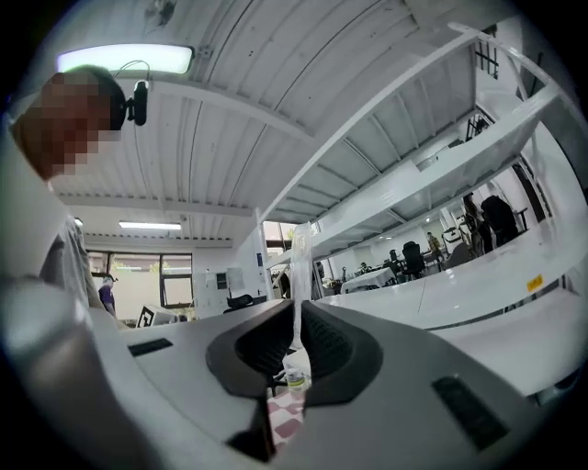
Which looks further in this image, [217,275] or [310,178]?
[217,275]

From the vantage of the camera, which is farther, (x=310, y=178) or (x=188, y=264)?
(x=188, y=264)

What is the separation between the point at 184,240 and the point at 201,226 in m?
0.978

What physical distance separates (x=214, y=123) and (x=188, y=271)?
3.823 metres

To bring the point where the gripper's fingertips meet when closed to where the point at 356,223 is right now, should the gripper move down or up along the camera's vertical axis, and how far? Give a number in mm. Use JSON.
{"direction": "up", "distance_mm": 95}

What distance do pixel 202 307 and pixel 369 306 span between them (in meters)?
3.599

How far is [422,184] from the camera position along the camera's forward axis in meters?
0.327

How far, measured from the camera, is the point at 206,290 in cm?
289.6

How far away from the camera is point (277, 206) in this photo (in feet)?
3.395

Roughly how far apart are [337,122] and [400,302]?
1.660 m

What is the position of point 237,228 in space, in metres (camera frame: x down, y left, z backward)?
(-0.166, 1.571, -3.511)

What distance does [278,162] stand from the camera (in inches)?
73.14

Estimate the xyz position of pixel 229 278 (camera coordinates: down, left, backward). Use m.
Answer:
(1.182, 1.801, -3.399)

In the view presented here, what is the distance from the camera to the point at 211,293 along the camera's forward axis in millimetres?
2945

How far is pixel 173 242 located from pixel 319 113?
4340mm

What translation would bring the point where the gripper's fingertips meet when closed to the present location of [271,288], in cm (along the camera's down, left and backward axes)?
(39.6, 20.2, -98.6)

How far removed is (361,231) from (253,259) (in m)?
4.016

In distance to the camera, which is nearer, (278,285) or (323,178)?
(323,178)

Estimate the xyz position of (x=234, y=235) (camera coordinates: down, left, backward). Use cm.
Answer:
(3.2, 180.2, -383.4)

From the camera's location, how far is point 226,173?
5.870 feet

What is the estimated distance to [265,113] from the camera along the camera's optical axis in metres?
1.042

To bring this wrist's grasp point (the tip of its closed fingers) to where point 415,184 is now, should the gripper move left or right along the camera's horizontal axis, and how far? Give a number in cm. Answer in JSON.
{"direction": "right", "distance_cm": 37.9}

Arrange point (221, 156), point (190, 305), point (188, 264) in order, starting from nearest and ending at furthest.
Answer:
point (221, 156) → point (190, 305) → point (188, 264)

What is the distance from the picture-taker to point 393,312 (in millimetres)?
428

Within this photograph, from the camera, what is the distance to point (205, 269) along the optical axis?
11.067 feet

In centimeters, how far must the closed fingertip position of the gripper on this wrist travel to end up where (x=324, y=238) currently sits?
54.8

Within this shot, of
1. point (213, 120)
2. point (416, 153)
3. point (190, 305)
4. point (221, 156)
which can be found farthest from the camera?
point (190, 305)
